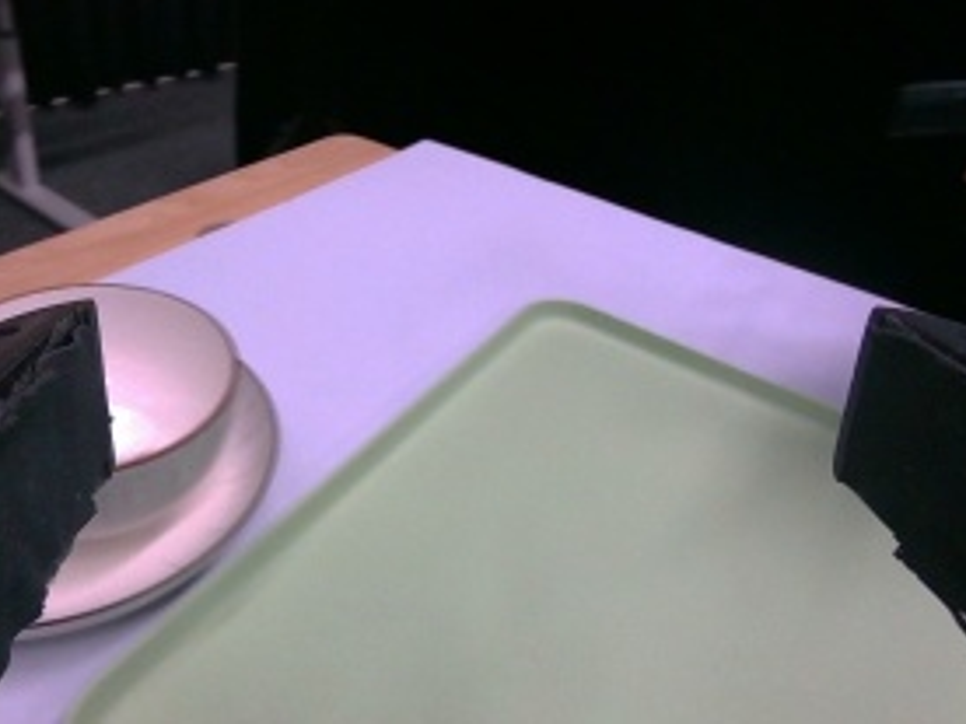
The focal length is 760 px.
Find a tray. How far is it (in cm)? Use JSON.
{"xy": [589, 554], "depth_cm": 32.9}
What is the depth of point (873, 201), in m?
0.848
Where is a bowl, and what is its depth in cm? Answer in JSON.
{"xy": [173, 365], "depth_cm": 32.8}
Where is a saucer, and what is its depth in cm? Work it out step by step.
Position in the image: (127, 568)
Opposite edges: (68, 632), (275, 413)
Size in pixels = sqrt((275 - 68)^2 + (632 - 413)^2) = 301 px
Physical size ≈ 11.7 cm
Depth = focal length * physical size / size in pixels = 760 * 11.7 / 301 = 29.5 cm
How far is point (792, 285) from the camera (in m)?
0.572
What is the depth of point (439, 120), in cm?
131.0
